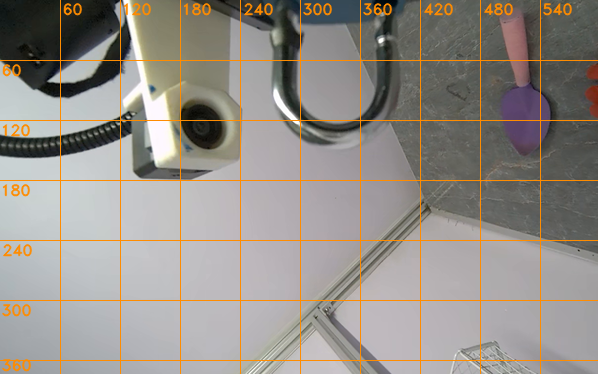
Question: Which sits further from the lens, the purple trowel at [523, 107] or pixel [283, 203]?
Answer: Pixel [283, 203].

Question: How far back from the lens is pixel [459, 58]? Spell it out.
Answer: Fifty centimetres.

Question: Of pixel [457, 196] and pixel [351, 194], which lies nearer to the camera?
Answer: Pixel [457, 196].

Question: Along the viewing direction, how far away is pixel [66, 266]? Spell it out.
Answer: Sixty-six centimetres.

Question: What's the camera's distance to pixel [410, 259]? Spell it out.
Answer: Eighty centimetres.

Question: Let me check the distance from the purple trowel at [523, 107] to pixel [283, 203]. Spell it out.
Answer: Fifty-one centimetres.

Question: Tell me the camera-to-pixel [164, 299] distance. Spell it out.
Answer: Seventy-one centimetres.

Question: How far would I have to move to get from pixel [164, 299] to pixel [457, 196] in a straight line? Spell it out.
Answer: Sixty-five centimetres.

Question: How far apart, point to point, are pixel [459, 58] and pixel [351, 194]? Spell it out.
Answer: Forty-one centimetres.

